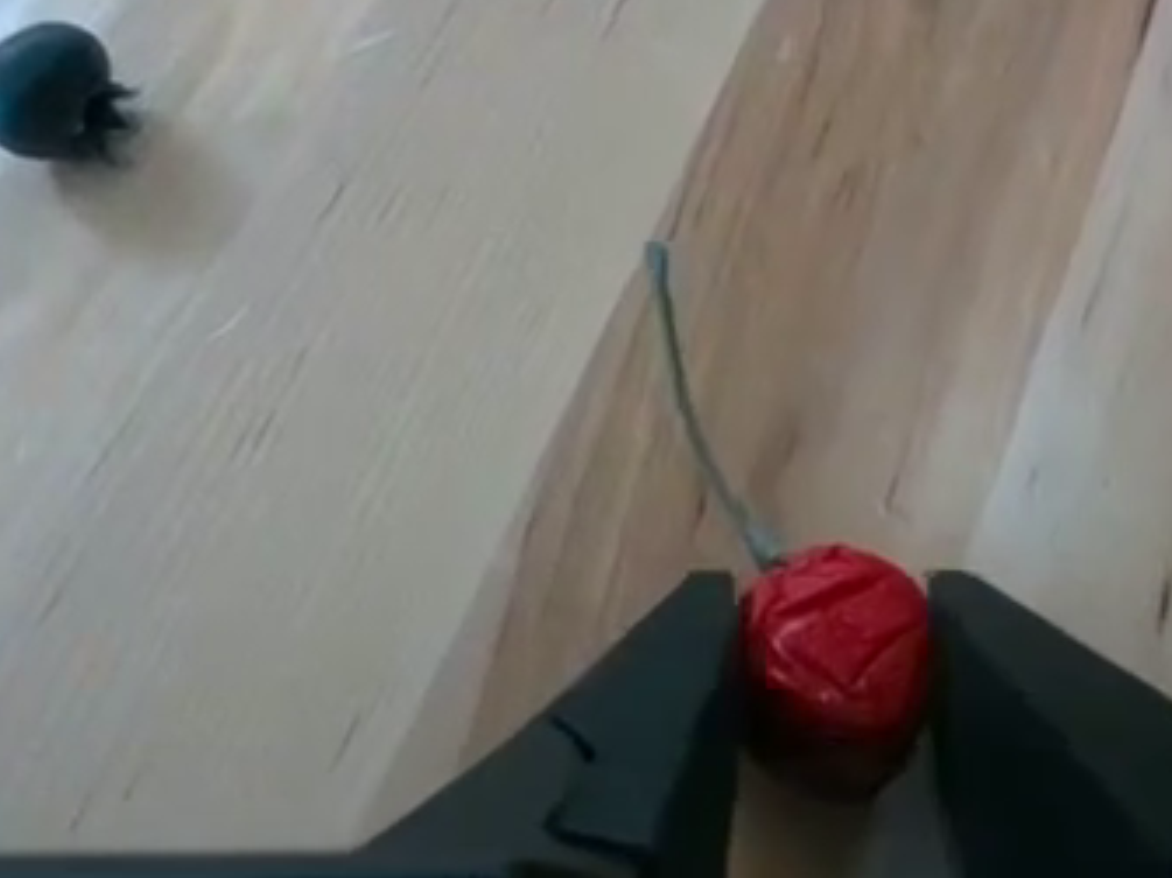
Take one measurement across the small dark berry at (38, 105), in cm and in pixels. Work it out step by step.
Actual span ~ 1.4 cm
Opposite edges: (23, 29), (50, 159)
Span in pixels = sqrt((50 - 23)**2 + (159 - 29)**2) = 133 px
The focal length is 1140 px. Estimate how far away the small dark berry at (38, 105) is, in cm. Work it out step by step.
Distance from the camera = focal length * actual span / span in pixels = 1140 * 1.4 / 133 = 12.0 cm
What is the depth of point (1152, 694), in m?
0.08
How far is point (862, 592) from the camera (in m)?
0.10
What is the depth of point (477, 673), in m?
0.11
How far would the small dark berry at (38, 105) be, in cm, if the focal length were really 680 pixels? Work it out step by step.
Distance from the camera = focal length * actual span / span in pixels = 680 * 1.4 / 133 = 7.2 cm
